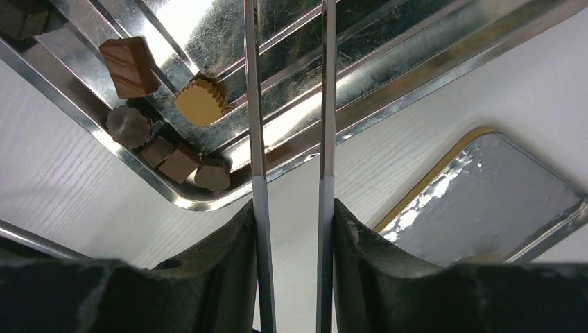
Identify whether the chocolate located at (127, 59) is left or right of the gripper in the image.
Left.
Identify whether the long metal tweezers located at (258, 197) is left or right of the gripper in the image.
Left.
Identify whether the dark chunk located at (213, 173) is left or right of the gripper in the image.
Left.
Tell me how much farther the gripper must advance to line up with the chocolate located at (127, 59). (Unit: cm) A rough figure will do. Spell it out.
Eight centimetres.
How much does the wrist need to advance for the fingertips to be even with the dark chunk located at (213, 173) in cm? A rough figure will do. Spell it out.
Six centimetres.
